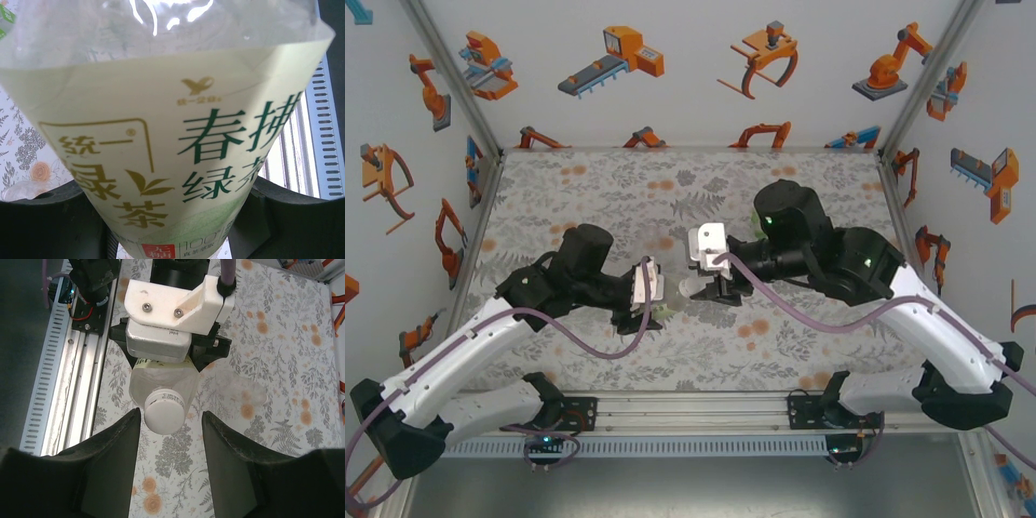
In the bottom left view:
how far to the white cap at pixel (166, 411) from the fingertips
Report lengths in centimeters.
0.5

